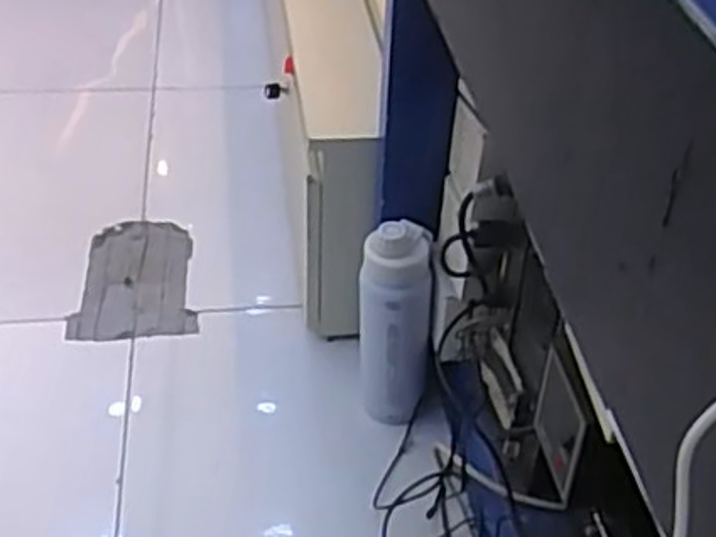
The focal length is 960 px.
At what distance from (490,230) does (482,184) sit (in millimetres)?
75

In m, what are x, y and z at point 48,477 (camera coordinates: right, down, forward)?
(-0.408, 0.275, 1.276)

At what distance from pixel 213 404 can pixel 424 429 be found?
0.278m

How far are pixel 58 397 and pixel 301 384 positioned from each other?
0.324 metres

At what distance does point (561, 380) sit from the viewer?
785 mm

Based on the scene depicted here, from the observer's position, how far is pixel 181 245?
1.453 m

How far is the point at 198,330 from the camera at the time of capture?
127.2 centimetres

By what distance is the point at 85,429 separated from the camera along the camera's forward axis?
1.276 m

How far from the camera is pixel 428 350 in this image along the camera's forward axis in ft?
3.533

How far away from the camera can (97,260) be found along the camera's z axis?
1.381 m

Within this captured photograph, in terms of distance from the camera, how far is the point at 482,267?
0.951 meters

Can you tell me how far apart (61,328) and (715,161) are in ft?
3.528

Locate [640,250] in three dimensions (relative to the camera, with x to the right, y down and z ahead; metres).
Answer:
(0.110, -0.007, 0.372)

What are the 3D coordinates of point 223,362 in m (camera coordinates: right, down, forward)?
(-0.175, 0.122, 1.260)

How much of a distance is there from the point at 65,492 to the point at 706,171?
3.696ft

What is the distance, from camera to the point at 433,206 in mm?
1045

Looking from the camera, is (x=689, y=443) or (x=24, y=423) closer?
(x=689, y=443)

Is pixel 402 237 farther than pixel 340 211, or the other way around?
pixel 340 211

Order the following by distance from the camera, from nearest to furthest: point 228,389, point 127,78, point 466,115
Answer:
point 466,115
point 228,389
point 127,78

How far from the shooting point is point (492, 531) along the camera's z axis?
1005mm

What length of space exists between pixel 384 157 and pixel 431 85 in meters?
0.128

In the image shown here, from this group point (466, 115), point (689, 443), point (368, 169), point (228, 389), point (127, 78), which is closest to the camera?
point (689, 443)
